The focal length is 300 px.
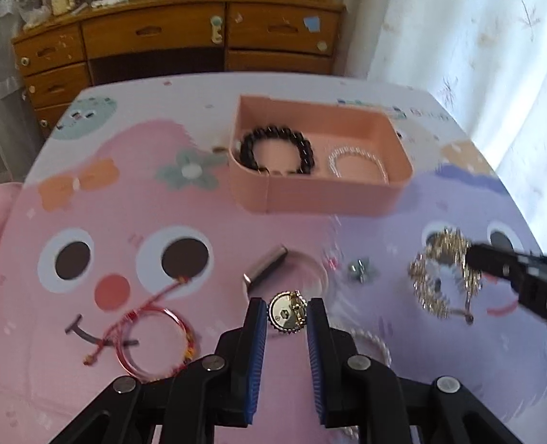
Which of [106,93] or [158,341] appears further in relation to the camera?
[106,93]

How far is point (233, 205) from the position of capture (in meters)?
0.28

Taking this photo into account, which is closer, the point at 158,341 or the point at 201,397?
the point at 201,397

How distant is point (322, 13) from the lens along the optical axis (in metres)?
0.72

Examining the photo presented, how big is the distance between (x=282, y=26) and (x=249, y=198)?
752 mm

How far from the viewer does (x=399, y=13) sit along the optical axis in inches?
17.33

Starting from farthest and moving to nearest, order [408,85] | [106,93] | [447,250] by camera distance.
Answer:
[408,85]
[106,93]
[447,250]

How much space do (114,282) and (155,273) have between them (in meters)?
0.04

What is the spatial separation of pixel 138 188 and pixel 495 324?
1.281ft

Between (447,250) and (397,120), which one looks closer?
(447,250)

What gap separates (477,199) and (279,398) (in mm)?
338

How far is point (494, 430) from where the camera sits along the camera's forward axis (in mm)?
40

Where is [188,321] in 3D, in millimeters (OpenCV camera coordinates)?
(-65, 76, 209)

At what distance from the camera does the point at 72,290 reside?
0.692 ft

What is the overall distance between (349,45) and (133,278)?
0.83 m

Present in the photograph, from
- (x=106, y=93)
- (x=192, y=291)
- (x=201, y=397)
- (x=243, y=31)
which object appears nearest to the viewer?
(x=201, y=397)

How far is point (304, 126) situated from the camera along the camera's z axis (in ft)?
1.14

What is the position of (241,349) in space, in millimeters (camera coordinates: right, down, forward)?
(-10, 40, 86)

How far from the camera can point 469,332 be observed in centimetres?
21.3

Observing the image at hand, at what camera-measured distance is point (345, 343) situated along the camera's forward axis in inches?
3.28

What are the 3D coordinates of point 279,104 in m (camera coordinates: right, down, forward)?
(0.005, -0.136, 0.322)

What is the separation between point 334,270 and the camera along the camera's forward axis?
24.6 cm

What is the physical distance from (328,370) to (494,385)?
24.0 centimetres
